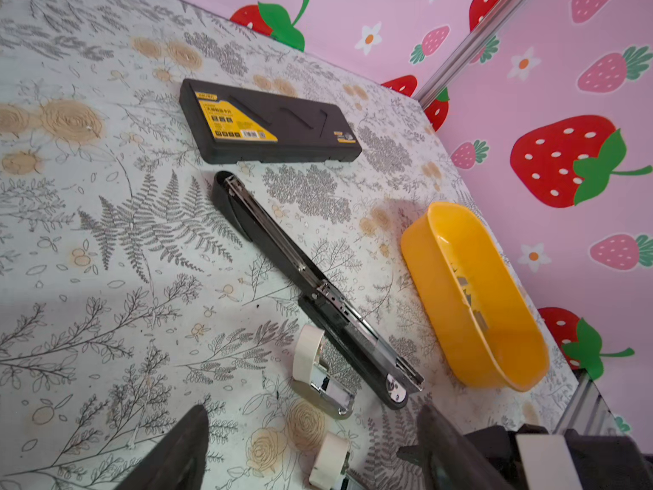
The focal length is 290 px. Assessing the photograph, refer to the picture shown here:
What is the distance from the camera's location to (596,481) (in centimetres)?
12.6

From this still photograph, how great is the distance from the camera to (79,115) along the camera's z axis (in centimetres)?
24.7

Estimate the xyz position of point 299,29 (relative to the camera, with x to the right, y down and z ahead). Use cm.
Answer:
(-5.2, -37.4, 54.6)

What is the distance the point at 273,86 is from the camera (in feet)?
1.43

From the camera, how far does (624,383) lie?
575mm

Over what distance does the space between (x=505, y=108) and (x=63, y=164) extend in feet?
2.71

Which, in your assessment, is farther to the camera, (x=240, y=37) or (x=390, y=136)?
(x=390, y=136)

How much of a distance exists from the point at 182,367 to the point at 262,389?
0.07m

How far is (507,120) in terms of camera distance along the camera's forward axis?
699 mm

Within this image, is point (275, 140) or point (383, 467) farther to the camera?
point (275, 140)

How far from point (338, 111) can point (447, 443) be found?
17.97 inches

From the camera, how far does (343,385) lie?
276mm

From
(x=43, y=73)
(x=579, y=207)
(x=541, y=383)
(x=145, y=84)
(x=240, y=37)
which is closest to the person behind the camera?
(x=43, y=73)

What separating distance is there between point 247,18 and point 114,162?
0.39 meters

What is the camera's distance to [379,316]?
34.6 cm

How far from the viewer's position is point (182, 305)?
0.738 ft

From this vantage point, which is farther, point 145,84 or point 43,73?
point 145,84

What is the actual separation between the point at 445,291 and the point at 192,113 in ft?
1.15

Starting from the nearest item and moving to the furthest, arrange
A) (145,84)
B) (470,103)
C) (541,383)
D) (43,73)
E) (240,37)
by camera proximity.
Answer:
(43,73)
(145,84)
(240,37)
(541,383)
(470,103)

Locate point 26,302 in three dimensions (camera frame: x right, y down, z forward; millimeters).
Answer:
(-192, 34, 173)

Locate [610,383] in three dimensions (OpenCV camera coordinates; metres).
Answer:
(0.573, 0.263, 0.590)

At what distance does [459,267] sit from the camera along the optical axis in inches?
19.58

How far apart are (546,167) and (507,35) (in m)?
0.30
